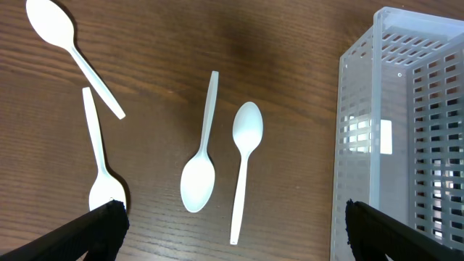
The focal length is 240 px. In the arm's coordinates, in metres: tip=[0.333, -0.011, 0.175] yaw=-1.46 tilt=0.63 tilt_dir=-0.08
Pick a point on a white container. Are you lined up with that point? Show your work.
White container: pixel (400, 109)
Going straight down, the gripper lands at: (211, 184)
Gap right in the picture ≈ 0.256 m
Gap up in the picture ≈ 0.099 m
Picture right, in the arm's axes = (cos(yaw), sin(yaw)) = (cos(-1.46), sin(-1.46)) = (0.111, -0.994)
Picture up, in the arm's axes = (-sin(yaw), cos(yaw)) = (0.994, 0.111)
Move = gap right · picture right + gap up · picture up = 0.256 · (0.111, -0.994) + 0.099 · (0.994, 0.111) = (0.127, -0.243) m
New position = tip + move = (0.333, -0.011) + (0.127, -0.243) = (0.460, -0.254) m
Distance to move = √(0.127² + (-0.243)²) = 0.274 m
Lined up (within 0.02 m)? 0.274 ≥ 0.02, so no
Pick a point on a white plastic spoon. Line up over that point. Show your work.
White plastic spoon: pixel (51, 22)
Going straight down, the gripper lands at: (211, 184)
Gap right in the picture ≈ -0.194 m
Gap up in the picture ≈ 0.187 m
Picture right, in the arm's axes = (cos(yaw), sin(yaw)) = (cos(-1.46), sin(-1.46)) = (0.111, -0.994)
Picture up, in the arm's axes = (-sin(yaw), cos(yaw)) = (0.994, 0.111)
Move = gap right · picture right + gap up · picture up = -0.194 · (0.111, -0.994) + 0.187 · (0.994, 0.111) = (0.164, 0.214) m
New position = tip + move = (0.333, -0.011) + (0.164, 0.214) = (0.497, 0.203) m
Distance to move = √(0.164² + 0.214²) = 0.270 m
Already lined up (within 0.02 m)? 0.270 ≥ 0.02, so no
